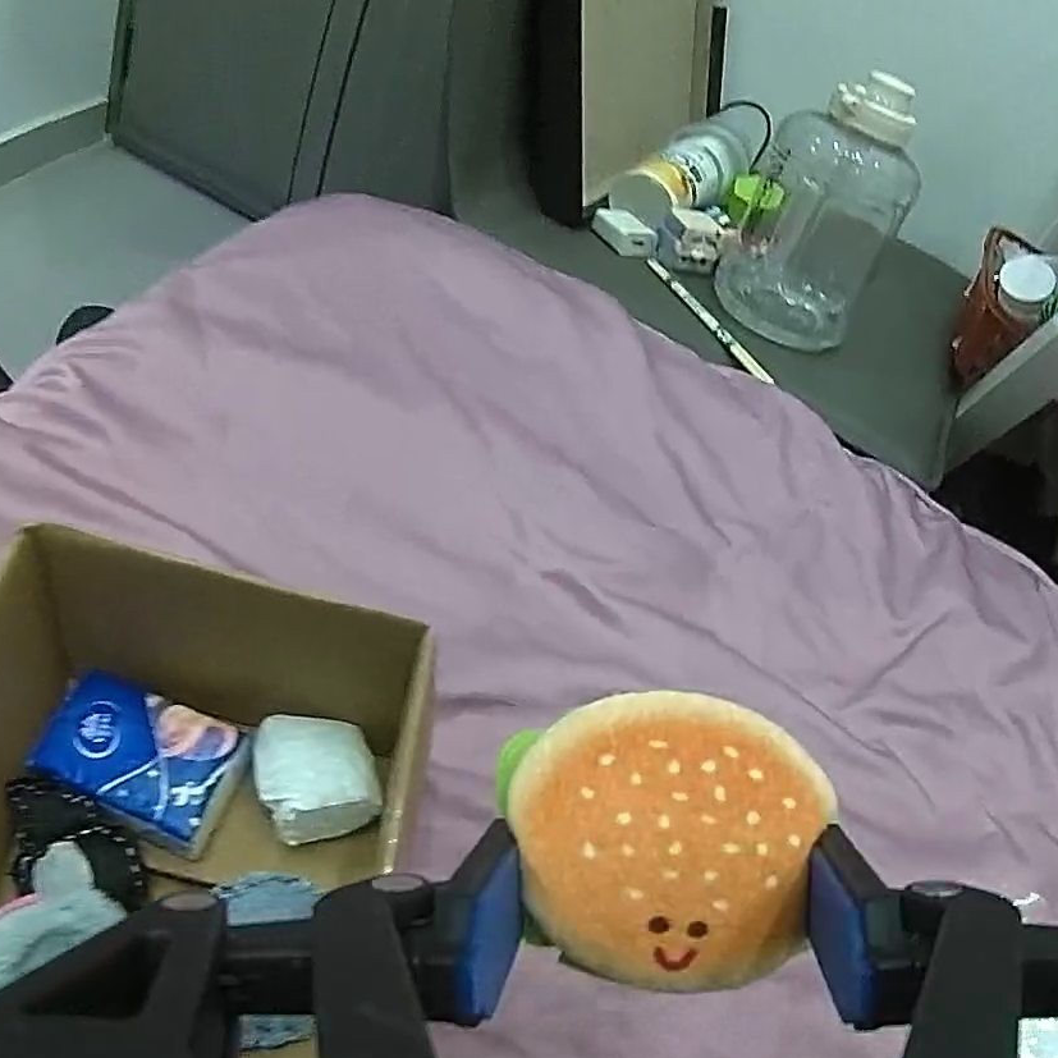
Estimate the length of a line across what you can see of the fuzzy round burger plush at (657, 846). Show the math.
Real span ≈ 4.4 cm
Endpoints: (620, 983), (699, 693)
Span in pixels = √((699 - 620)² + (983 - 693)²) = 301 px
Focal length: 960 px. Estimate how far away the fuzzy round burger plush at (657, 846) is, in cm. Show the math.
Depth = focal length · real span / span in pixels = 960 · 4.4 / 301 = 14.0 cm
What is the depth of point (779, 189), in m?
0.675
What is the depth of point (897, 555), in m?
0.548
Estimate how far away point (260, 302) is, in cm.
48.5
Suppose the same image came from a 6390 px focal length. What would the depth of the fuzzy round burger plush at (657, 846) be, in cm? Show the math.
Depth = focal length · real span / span in pixels = 6390 · 4.4 / 301 = 93.4 cm
